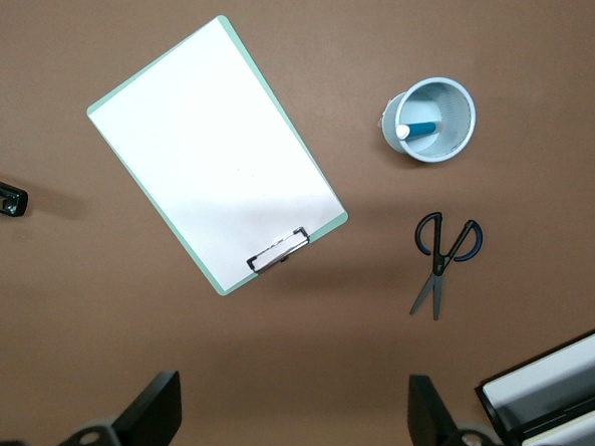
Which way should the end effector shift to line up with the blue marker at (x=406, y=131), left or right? Looks like right.
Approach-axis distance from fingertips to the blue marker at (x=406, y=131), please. 263 millimeters along the approach axis.
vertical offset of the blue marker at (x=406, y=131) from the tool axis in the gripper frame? Shift 148 millimeters up.
